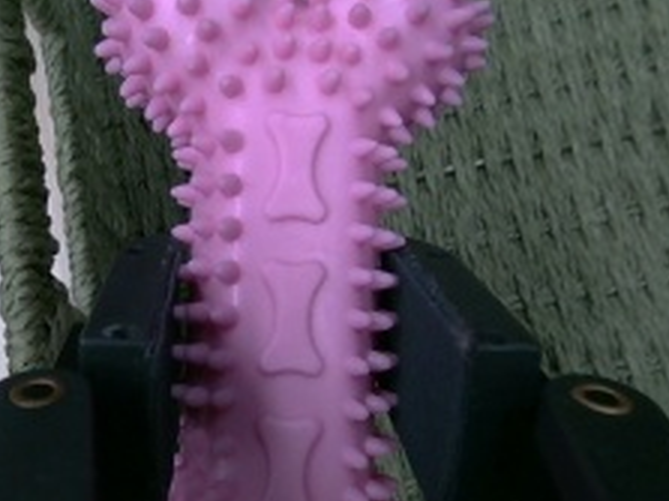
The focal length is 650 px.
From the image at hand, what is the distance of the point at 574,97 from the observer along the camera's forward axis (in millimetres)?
253

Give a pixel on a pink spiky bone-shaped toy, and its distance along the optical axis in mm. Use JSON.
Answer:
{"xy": [295, 178], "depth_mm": 79}

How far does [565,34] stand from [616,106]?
3.3cm

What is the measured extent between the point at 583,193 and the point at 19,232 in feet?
0.644

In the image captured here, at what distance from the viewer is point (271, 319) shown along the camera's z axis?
7.8cm

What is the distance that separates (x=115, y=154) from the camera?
0.232 metres

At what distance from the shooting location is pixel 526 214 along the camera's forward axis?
243 mm

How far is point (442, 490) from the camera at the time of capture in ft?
0.253

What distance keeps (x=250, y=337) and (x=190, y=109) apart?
2.9cm

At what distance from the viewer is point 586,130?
9.86 inches

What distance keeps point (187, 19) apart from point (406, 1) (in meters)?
0.027

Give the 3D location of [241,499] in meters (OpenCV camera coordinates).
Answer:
(-0.011, 0.029, 0.076)

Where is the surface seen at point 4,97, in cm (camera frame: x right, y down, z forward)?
(-6.3, -3.0, 11.6)

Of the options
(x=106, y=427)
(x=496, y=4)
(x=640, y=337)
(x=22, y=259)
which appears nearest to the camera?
(x=106, y=427)

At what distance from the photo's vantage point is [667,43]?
10.21 inches

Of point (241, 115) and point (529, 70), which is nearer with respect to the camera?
point (241, 115)

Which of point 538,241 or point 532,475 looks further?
point 538,241

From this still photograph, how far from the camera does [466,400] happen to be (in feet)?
0.239
